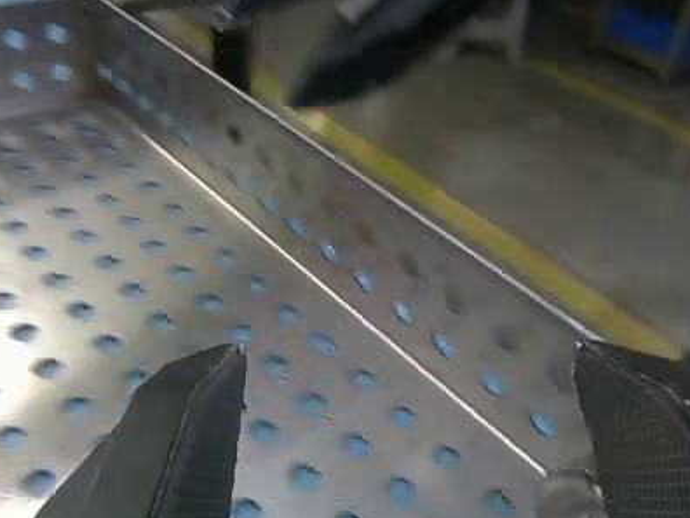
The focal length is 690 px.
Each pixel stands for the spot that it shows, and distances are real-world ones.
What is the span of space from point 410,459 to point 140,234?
0.109 meters

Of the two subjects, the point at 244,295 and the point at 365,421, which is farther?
the point at 244,295

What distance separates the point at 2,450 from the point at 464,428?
0.106 meters

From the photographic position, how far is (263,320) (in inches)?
7.41

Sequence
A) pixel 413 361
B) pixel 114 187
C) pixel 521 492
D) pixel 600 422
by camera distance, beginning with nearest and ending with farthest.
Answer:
pixel 600 422 < pixel 521 492 < pixel 413 361 < pixel 114 187

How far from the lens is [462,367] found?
0.560 feet

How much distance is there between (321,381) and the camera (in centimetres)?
17.3

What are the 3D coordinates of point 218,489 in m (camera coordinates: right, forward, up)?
(-0.016, 0.086, -0.030)

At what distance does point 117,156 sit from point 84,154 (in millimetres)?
11

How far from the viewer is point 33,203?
0.215 metres

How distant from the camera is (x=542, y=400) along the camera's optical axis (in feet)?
0.512

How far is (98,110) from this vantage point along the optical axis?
0.870 feet

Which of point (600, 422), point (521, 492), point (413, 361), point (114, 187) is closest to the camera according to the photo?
point (600, 422)

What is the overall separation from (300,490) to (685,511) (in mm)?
92

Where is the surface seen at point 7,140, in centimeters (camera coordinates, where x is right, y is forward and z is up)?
(-11.9, 24.0, 4.2)

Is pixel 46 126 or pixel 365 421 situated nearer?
pixel 365 421

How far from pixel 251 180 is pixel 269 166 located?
10mm

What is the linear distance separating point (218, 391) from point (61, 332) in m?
0.098

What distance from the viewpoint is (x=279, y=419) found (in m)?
0.162

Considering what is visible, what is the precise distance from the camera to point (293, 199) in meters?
0.206

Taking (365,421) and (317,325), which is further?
(317,325)

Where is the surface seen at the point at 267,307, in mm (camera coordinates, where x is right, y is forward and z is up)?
(-22, 192, -14)

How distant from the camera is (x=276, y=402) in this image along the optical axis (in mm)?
166
